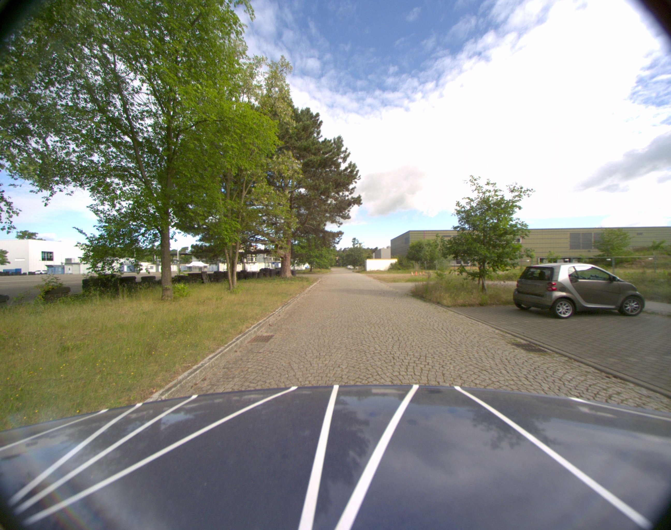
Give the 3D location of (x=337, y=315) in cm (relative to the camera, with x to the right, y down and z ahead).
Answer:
(3, 163, 812)

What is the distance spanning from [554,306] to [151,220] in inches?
524

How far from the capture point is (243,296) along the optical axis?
34.5ft

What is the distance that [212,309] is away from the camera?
8020mm

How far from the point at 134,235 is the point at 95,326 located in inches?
131

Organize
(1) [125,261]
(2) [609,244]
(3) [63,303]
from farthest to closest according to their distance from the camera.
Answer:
(2) [609,244] > (1) [125,261] > (3) [63,303]

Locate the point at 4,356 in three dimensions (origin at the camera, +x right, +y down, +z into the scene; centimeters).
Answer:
(-526, 141, 372)

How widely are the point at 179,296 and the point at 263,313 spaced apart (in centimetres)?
381

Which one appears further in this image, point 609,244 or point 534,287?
point 609,244

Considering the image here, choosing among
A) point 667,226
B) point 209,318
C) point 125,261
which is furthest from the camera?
point 667,226

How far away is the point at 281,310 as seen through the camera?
29.3ft

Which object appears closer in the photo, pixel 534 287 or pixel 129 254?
pixel 534 287

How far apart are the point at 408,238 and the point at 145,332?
210 feet

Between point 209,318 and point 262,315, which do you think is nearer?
point 209,318

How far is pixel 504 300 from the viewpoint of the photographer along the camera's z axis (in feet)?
29.7

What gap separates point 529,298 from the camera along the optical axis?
7.37 metres

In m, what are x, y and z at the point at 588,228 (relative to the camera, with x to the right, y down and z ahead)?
(65.07, -10.08, 61.02)

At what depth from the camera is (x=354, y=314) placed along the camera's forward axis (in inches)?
318

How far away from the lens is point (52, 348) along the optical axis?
4106mm

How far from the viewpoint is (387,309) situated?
901 cm

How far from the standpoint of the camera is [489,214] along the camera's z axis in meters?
10.6

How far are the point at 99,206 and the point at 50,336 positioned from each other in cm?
638

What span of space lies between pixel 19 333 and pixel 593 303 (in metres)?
13.5
